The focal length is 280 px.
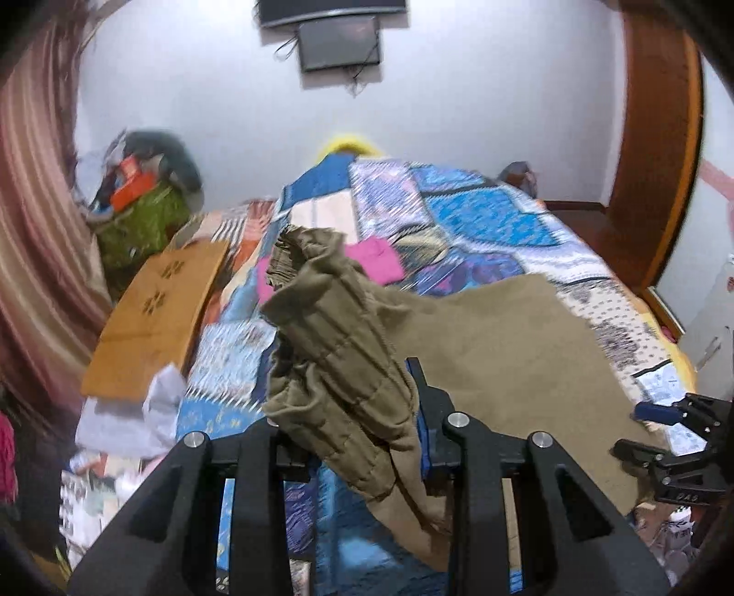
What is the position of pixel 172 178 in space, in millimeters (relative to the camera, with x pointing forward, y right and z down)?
(1197, -1091, -656)

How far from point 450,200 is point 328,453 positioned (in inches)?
27.08

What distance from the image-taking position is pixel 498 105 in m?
1.256

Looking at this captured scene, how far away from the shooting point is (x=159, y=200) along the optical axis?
112.2cm

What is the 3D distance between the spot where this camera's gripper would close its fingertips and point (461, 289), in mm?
285

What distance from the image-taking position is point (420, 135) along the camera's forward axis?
138.7 centimetres

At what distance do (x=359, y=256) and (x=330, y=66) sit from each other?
116.7 cm

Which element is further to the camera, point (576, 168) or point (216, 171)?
point (576, 168)

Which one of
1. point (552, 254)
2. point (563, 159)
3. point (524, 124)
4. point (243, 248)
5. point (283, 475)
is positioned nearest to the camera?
point (283, 475)

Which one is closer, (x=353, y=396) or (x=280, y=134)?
(x=353, y=396)

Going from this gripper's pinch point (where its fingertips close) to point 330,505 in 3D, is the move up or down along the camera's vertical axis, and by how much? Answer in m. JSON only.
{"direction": "down", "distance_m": 0.125}

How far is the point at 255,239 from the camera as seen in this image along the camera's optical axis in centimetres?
85.7

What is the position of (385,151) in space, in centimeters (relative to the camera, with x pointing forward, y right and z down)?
(143.4, 9.8, -80.7)

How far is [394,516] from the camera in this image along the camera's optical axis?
0.081 meters

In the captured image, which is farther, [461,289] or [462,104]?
[462,104]

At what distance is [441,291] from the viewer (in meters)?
0.364

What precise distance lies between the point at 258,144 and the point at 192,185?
452 mm

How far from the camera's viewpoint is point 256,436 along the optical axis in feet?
0.227

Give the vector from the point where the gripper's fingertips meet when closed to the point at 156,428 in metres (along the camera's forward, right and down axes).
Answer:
(0.176, -0.325, 0.170)

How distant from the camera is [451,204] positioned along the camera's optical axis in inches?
25.37

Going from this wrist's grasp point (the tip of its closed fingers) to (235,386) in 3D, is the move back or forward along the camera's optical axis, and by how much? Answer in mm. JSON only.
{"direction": "forward", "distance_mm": 189}

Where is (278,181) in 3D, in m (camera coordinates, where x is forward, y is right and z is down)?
(1.468, -0.510, -0.655)

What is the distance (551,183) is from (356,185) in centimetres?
174.9

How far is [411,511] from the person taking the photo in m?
0.080

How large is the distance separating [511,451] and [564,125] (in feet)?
7.153

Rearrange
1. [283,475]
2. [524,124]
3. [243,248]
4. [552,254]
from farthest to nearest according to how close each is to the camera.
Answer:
[524,124] → [243,248] → [552,254] → [283,475]

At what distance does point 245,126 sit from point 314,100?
0.397m
